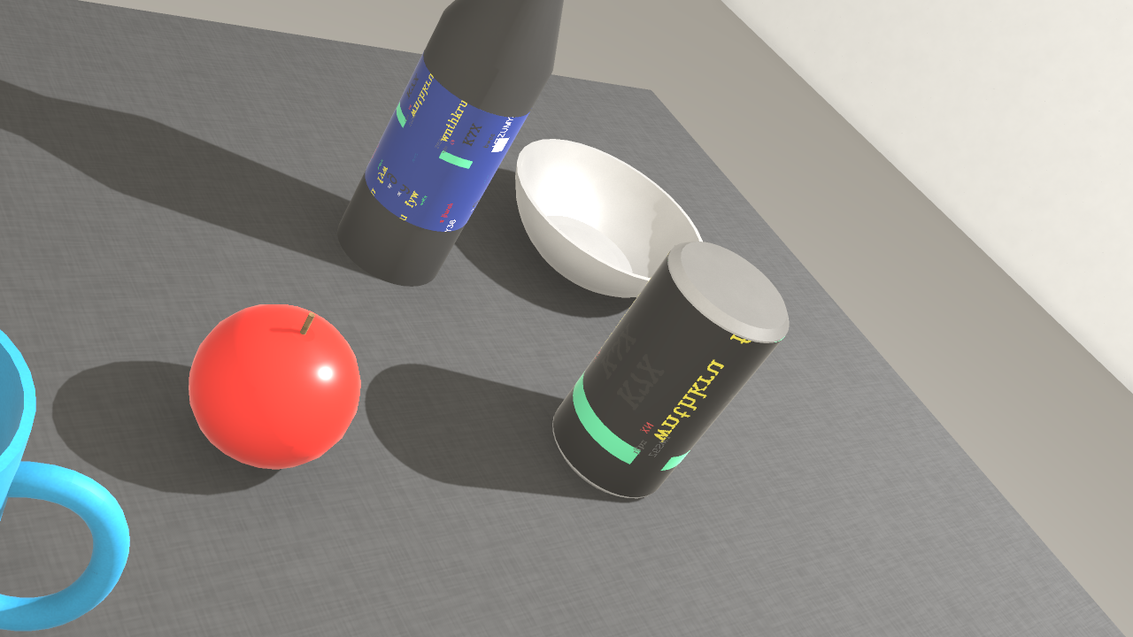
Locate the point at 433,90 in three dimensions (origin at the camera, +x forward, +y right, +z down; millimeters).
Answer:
(547, -64, -109)

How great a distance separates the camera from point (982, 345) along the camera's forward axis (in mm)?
3135

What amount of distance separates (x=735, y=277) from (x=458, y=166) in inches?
5.80

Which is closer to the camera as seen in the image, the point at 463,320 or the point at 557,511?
the point at 557,511

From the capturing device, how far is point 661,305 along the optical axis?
51.6 centimetres

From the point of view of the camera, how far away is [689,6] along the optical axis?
13.341ft

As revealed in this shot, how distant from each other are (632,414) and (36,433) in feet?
0.835

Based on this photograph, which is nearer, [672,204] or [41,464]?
[41,464]

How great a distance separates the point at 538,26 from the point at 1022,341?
3.082m

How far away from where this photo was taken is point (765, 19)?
4193 millimetres

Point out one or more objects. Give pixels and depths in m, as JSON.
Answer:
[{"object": "bowl", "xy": [597, 216], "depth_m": 0.753}]

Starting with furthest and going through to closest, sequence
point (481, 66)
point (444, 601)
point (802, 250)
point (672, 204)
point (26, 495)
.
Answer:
point (802, 250), point (672, 204), point (481, 66), point (444, 601), point (26, 495)

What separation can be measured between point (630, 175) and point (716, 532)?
0.873 feet

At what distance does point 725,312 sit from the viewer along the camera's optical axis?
0.502 meters

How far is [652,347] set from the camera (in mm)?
521

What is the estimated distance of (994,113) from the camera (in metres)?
3.643

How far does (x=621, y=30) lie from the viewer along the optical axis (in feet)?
11.644

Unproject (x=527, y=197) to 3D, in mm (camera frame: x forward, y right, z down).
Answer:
(658, -22, -70)
